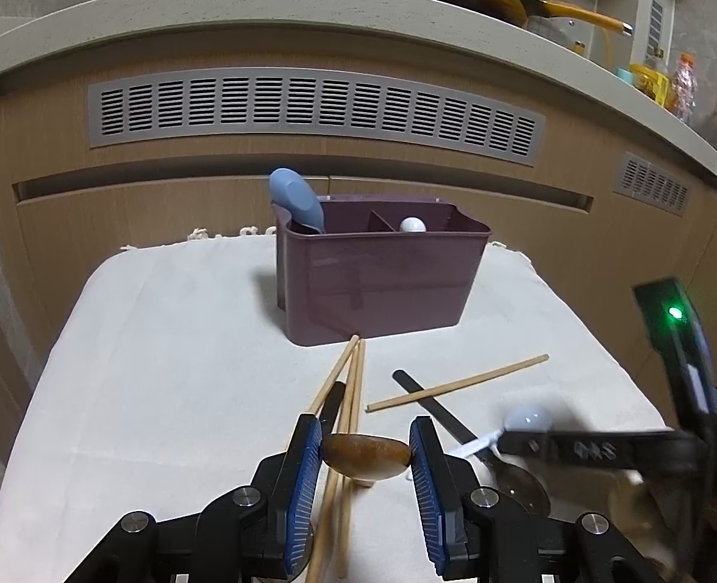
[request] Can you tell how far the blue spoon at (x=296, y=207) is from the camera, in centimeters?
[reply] About 31.0 centimeters
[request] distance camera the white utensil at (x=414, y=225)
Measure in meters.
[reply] About 0.299 meters
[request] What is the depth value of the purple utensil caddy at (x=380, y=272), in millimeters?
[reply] About 302 millimeters
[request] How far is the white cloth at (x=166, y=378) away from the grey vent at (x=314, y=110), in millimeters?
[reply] About 320 millimeters
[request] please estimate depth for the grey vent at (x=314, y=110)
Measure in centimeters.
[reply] About 39.3 centimeters
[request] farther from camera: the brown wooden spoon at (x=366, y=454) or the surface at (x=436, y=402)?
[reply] The surface at (x=436, y=402)
